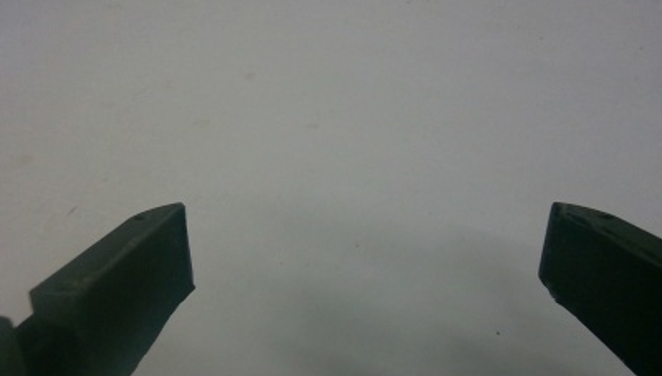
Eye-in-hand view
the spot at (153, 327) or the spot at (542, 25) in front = spot at (153, 327)
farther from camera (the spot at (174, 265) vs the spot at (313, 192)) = spot at (313, 192)
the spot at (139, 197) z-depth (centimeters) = 16.7
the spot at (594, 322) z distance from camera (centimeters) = 7.7
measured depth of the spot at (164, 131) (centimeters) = 19.6
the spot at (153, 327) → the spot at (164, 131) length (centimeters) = 14.5
